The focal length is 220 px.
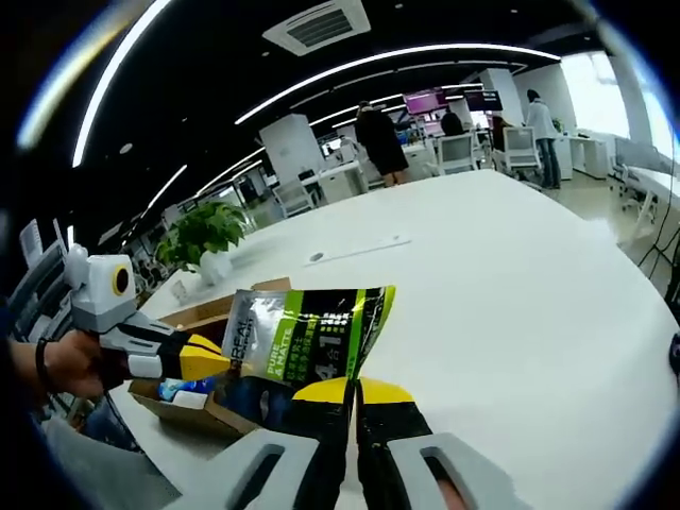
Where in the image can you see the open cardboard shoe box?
(202,412)

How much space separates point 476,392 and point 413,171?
3012 millimetres

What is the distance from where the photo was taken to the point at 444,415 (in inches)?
6.78

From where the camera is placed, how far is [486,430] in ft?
0.458

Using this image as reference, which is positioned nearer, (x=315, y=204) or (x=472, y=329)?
(x=472, y=329)

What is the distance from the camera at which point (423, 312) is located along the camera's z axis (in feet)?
0.995

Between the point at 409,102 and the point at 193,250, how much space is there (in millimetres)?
3284

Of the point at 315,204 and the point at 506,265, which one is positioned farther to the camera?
the point at 315,204

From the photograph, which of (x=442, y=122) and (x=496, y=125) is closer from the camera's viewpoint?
(x=442, y=122)

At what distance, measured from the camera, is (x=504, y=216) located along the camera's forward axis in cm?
44.0

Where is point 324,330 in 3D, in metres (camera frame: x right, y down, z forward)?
(-0.018, 0.041, 0.154)

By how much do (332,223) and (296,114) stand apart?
5687mm

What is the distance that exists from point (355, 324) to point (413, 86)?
669.8 centimetres

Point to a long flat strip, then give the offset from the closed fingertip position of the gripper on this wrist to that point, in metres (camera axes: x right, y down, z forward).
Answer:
[357,250], offset (0.006, -0.111, 0.417)

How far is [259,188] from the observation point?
5.333 m

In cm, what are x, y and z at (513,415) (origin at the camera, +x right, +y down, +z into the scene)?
(15.3, 13.4, 13.7)

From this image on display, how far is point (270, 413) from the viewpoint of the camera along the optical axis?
0.449 feet

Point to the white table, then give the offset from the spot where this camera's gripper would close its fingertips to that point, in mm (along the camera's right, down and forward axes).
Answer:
(510, 287), offset (223, -34, 142)

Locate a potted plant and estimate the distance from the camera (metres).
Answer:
(208, 235), 0.658 metres

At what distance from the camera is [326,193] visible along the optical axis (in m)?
3.138

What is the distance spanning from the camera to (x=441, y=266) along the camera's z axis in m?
0.376
